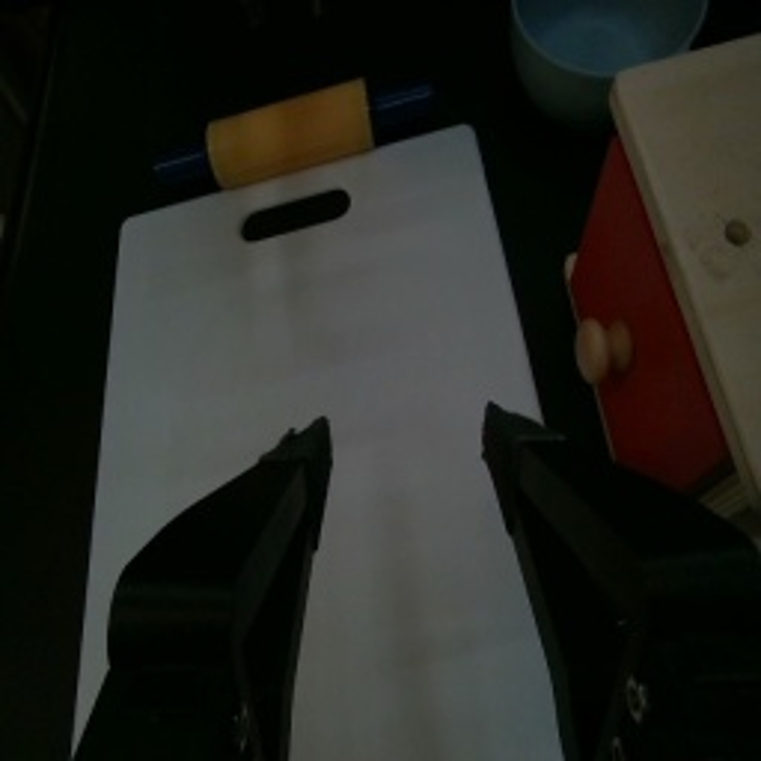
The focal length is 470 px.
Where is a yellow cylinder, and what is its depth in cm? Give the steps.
Position in the image: (331, 123)
Opposite edges: (209, 158), (366, 113)
Size in pixels = sqrt((366 - 209)**2 + (158 - 113)**2) = 163 px
True size ~ 10.9 cm
Depth = focal length * true size / size in pixels = 470 * 10.9 / 163 = 31.4 cm
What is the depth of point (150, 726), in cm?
6.5
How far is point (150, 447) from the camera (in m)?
0.28
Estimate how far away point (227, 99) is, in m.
0.38
